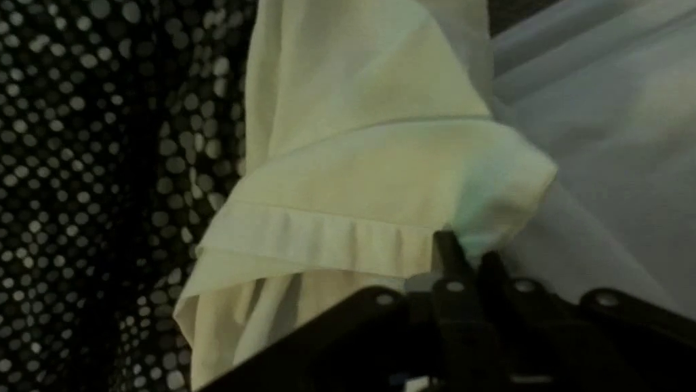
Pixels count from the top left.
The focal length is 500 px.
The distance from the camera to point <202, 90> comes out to 228 mm.
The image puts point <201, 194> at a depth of 234 mm.
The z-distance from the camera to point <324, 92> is 188 mm.
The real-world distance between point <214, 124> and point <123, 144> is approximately 41 mm.
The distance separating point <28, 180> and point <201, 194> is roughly 68 mm.
